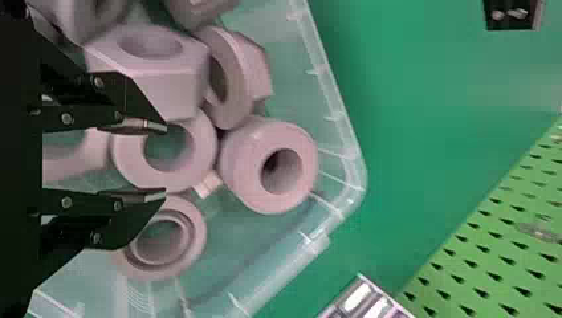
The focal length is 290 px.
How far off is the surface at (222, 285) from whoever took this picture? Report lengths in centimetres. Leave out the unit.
29.3

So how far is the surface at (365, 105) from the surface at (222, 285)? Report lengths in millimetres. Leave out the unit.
348

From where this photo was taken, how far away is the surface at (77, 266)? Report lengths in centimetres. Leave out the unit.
23.6

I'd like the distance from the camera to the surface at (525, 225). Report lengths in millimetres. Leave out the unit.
656

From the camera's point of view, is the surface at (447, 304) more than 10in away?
yes

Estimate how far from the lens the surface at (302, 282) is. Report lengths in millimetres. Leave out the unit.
503

